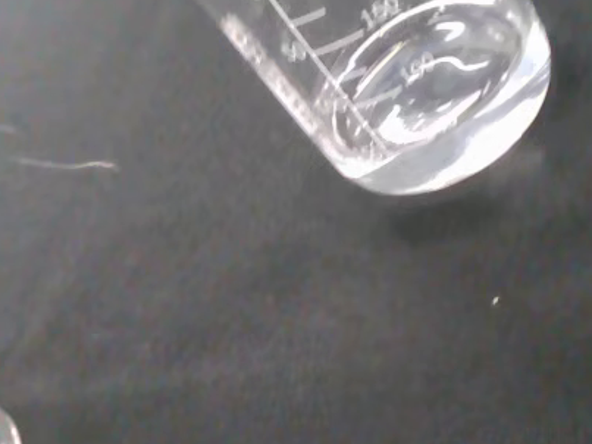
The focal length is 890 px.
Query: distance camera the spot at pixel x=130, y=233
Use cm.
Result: I'd estimate 28.1 centimeters.
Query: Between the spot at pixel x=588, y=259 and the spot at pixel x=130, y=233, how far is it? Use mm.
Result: It's about 148 millimeters.
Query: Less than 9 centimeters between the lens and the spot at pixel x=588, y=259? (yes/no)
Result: No
